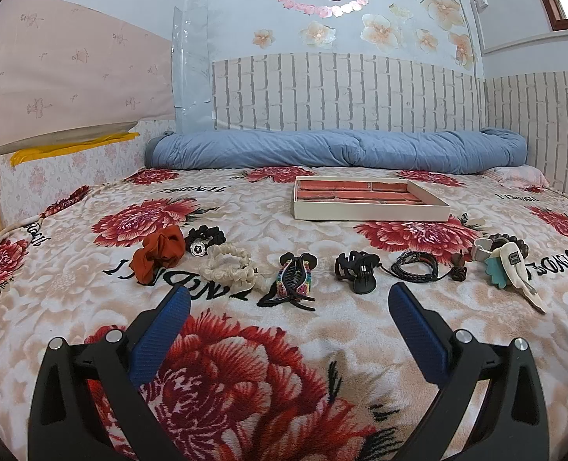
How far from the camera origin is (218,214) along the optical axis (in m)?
0.50

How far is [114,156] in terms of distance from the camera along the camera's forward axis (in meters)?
0.81

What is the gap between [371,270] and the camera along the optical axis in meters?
0.26

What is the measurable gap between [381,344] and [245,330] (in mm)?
124

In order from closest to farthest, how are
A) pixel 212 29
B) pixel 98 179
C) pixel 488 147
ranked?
pixel 98 179, pixel 488 147, pixel 212 29

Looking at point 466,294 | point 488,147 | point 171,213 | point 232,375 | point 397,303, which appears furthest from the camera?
point 488,147

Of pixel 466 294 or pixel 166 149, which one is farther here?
pixel 166 149

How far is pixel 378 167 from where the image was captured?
3.121 feet

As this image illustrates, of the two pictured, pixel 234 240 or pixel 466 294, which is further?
pixel 234 240

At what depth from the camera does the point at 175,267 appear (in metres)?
0.31

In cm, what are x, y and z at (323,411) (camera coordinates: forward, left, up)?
(12.9, -2.6, -12.4)

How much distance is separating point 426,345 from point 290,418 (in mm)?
109

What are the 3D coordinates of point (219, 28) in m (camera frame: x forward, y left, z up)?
(1.079, 0.413, 1.263)

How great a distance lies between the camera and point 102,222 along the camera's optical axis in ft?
1.54

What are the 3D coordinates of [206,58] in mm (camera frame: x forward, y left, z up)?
(1170, 491, 1065)

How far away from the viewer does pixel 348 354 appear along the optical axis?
0.592 ft

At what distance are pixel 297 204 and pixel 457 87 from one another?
5.107ft

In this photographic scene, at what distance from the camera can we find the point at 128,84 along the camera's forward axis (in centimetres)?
79.5

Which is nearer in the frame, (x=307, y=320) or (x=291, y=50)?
(x=307, y=320)

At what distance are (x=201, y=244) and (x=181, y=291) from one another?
0.25 meters

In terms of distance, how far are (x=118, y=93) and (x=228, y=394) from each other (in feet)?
3.83

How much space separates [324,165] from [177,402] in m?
0.97

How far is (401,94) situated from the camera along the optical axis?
1.17 m
